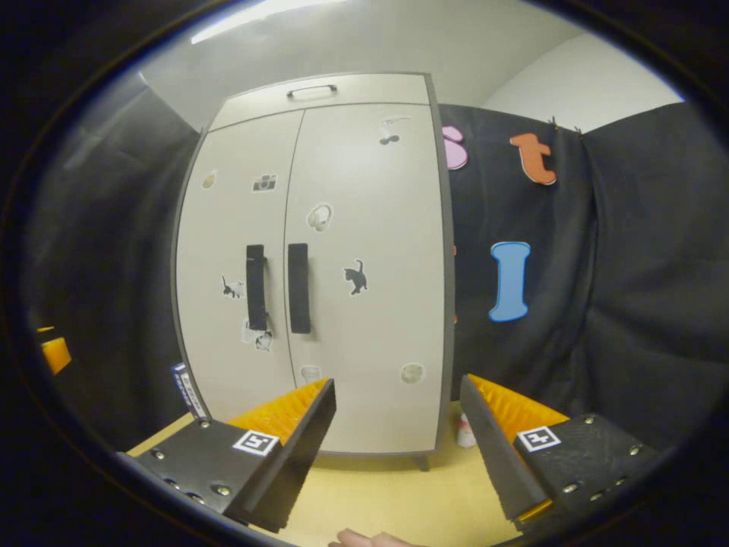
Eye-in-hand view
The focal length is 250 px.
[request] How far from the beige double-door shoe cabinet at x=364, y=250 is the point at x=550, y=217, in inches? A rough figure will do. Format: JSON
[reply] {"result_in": 32}
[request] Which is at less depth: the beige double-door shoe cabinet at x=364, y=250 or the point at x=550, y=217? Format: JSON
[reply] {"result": "beige double-door shoe cabinet at x=364, y=250"}
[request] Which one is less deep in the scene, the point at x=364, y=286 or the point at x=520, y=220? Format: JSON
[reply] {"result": "point at x=364, y=286"}
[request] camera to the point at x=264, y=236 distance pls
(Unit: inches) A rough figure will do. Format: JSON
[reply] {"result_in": 16}
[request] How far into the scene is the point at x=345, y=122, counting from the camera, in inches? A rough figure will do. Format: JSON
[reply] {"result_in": 16}
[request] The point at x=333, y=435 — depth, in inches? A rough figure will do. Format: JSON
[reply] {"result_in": 16}
